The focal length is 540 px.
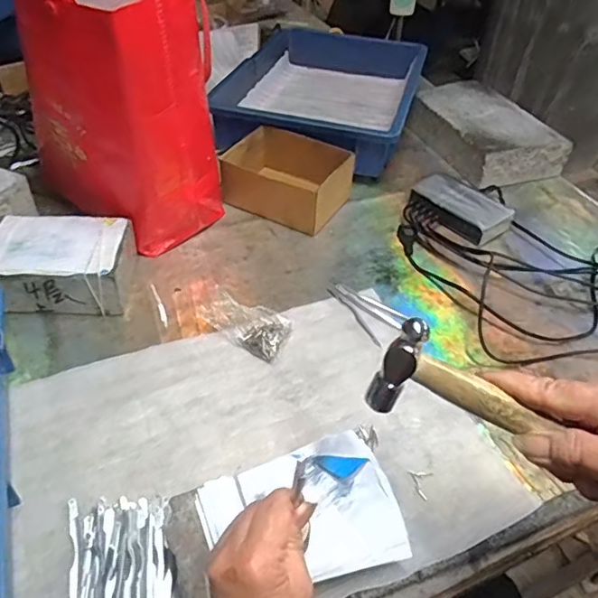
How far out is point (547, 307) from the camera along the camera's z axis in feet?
2.057

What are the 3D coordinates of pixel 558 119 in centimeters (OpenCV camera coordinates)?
(76.4, -52.7, 159.9)

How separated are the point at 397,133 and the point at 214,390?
0.424 m

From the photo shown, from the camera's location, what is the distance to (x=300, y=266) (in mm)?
672

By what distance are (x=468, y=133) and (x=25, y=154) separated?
0.650 meters

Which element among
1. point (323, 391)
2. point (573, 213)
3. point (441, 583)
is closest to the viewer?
point (441, 583)

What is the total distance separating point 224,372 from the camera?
0.547 meters

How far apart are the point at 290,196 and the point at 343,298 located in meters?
0.155

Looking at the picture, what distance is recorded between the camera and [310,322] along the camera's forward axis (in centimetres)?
60.1

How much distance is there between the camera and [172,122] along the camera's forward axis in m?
0.582

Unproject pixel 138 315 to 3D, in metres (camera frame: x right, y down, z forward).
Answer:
(-0.177, 0.018, 0.600)

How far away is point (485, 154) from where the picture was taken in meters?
0.778

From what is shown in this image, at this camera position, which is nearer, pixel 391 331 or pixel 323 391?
pixel 323 391

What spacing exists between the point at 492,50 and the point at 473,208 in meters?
1.138

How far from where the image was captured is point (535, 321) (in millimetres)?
623

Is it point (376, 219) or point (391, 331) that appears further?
point (376, 219)

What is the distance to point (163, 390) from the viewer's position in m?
0.528

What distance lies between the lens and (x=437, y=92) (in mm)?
896

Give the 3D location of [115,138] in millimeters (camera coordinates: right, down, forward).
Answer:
(-189, -165, 559)

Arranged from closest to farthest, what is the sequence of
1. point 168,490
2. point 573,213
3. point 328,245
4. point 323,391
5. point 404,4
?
1. point 168,490
2. point 323,391
3. point 328,245
4. point 573,213
5. point 404,4

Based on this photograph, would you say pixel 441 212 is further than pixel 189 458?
Yes

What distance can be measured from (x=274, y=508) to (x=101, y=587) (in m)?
0.170

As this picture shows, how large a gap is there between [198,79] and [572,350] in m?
0.496
